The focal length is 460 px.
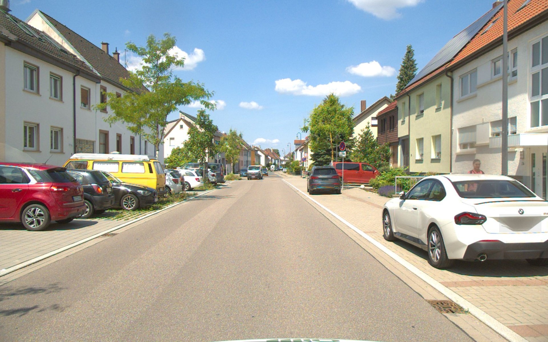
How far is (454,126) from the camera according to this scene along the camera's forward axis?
25.4 metres

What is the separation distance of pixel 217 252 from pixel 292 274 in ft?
7.15

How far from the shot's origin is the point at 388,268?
721 cm

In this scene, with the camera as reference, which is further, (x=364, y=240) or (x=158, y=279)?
(x=364, y=240)

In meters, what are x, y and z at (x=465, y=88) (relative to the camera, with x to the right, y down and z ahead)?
(10.34, -4.19, 25.46)

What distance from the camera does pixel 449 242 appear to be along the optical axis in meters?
6.84

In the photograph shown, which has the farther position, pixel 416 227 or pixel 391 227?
pixel 391 227

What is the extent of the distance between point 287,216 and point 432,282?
8.80m

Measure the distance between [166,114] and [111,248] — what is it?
13.4 m

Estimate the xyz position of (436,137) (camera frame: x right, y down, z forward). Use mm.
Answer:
(9985, -1844, 29043)

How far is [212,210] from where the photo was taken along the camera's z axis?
17341 mm

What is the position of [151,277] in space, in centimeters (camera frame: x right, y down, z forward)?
(-182, 149, 660)

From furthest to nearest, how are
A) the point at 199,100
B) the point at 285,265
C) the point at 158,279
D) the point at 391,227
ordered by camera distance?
the point at 199,100 → the point at 391,227 → the point at 285,265 → the point at 158,279

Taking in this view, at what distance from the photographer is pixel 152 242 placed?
972 cm

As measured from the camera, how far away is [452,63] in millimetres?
25671

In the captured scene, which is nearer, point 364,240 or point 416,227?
point 416,227

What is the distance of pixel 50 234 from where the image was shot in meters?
10.9

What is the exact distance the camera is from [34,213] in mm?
11016

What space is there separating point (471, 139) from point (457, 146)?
58.4 inches

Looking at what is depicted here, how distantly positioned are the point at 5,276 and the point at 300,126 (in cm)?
2723

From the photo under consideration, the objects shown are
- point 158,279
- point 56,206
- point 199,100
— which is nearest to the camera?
point 158,279

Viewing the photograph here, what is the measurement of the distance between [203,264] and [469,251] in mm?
4013

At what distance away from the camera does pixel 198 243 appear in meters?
9.48
